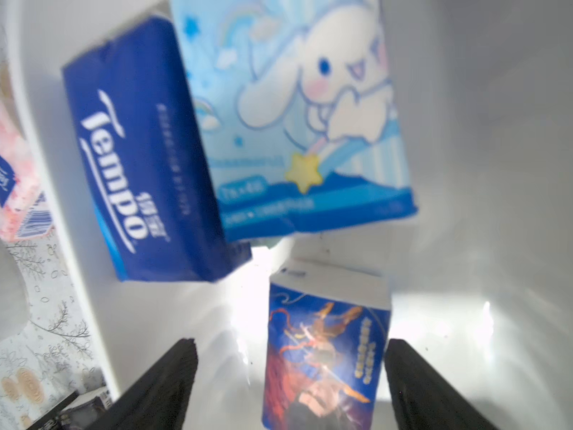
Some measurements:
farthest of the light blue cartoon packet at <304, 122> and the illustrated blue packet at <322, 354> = illustrated blue packet
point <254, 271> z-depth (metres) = 0.14
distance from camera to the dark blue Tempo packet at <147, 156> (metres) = 0.07
